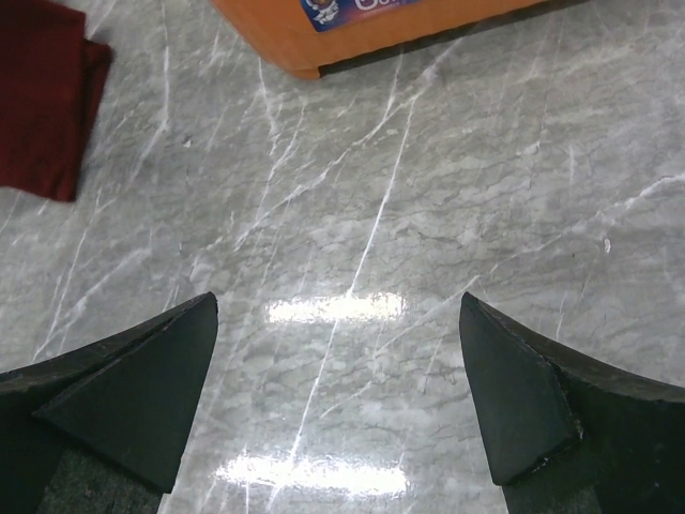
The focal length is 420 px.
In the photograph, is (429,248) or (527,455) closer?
(527,455)

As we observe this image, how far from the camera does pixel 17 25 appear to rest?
41.5 cm

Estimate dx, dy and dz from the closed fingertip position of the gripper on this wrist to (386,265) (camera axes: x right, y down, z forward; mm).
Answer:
(32, -11, 164)

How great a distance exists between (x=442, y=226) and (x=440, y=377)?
0.106m

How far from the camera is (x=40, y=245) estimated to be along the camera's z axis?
438 mm

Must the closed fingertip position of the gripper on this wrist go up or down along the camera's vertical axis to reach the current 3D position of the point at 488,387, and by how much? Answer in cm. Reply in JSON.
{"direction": "down", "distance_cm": 1.8}

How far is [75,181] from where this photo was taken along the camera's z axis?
1.448 feet

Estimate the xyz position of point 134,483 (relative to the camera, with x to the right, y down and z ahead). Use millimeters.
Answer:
(-49, 52, 95)

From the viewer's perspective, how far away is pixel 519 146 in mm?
302

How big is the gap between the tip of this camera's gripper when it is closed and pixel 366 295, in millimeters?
165

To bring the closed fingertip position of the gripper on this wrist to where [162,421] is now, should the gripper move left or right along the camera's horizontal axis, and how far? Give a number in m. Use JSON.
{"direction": "left", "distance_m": 0.043}

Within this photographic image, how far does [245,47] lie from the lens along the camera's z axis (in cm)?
40.9

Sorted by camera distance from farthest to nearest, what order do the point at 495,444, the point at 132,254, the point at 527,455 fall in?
the point at 132,254 > the point at 495,444 > the point at 527,455

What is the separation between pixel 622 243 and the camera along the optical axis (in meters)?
0.267

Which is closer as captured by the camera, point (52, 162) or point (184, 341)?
point (184, 341)

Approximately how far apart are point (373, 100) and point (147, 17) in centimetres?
30.6

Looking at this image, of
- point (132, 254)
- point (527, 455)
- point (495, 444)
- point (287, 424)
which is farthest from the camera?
point (132, 254)

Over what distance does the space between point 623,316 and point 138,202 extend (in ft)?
1.356

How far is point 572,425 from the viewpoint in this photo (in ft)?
0.237

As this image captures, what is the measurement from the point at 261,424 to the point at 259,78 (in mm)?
304

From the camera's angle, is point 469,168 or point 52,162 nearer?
point 469,168

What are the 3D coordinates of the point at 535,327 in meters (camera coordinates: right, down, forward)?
(0.120, 0.047, 0.272)

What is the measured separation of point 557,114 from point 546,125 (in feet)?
0.037

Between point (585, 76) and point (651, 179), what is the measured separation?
8.8 cm

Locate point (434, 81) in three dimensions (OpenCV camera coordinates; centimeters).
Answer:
(6.6, -13.8, 33.6)

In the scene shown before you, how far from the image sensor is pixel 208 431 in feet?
1.079

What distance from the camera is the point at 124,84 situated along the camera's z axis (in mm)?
454
